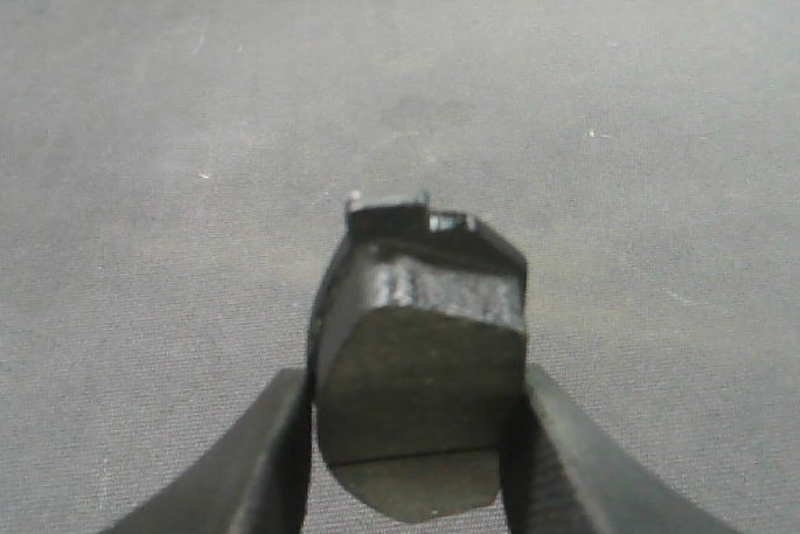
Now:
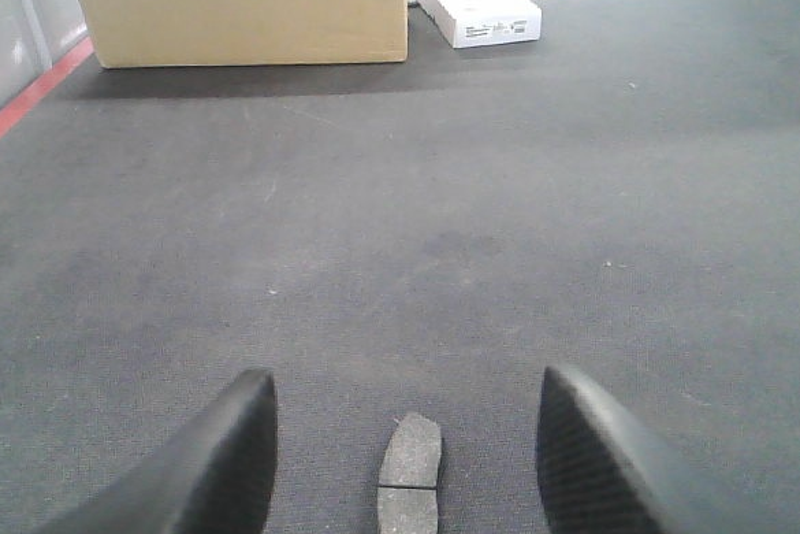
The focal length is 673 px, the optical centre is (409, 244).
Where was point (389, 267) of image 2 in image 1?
[340, 142]
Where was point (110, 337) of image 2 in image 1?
[16, 236]
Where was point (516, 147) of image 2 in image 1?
out of view
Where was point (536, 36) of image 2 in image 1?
out of view
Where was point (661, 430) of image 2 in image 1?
[643, 336]
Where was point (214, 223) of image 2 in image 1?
[132, 87]
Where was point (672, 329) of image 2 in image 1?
[659, 213]
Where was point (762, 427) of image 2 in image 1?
[752, 330]
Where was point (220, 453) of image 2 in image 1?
on the gripper
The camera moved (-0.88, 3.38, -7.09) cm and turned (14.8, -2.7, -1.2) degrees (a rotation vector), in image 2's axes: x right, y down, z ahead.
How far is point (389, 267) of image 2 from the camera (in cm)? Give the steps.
In image 1: (340, 142)
Lens distortion: small
Without the rotation = (340, 142) rotated by (-14.8, 2.7, 1.2) degrees = (373, 316)
Disparity in y = 316 − 267 = 49 px
Pixels from centre = 316 − 244 = 72 px
Depth = (focal length × move down − pixels from centre × move ahead) ÷ disparity = (673 × 3.38 − 72 × (-7.09)) ÷ 49 = (2274.74 − (-510.48)) ÷ 49 = 2785.22 ÷ 49 = 56.8 cm
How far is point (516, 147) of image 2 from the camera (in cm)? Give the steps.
In image 1: out of view, so can't triangulate
Depth ≈ 74.4 cm
